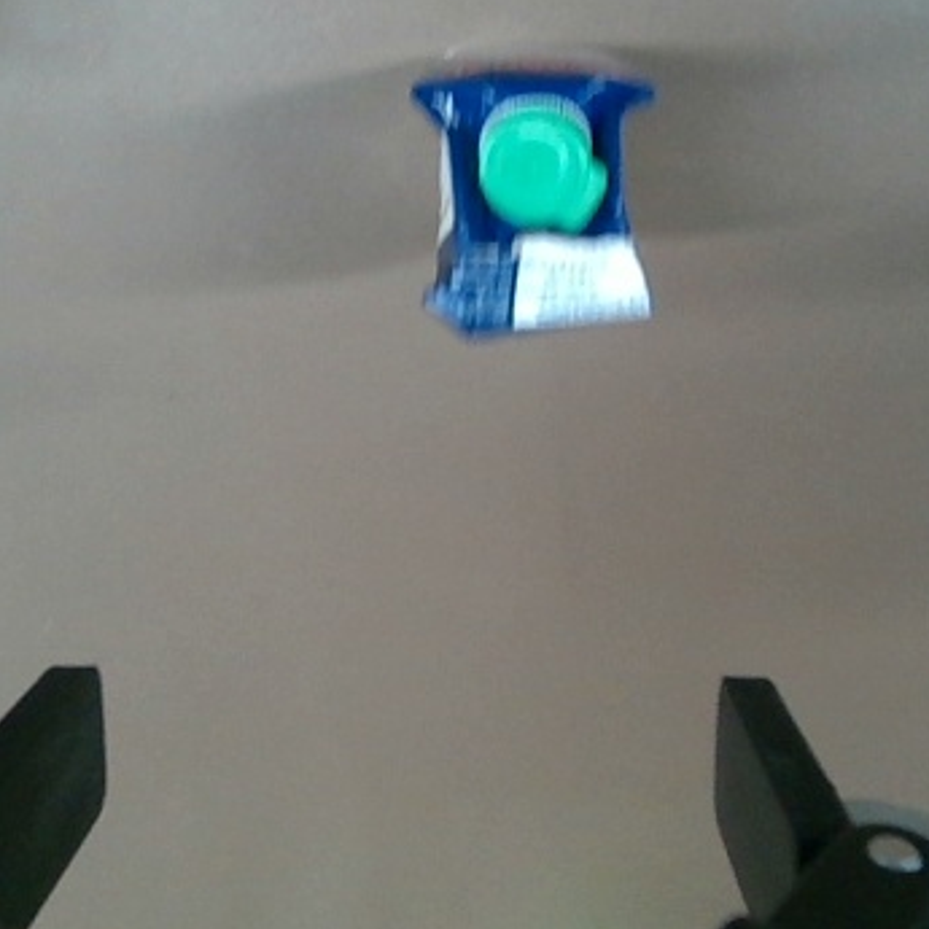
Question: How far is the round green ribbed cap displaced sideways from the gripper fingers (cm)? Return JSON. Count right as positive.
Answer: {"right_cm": 2.8}

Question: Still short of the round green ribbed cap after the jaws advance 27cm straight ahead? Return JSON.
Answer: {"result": false}

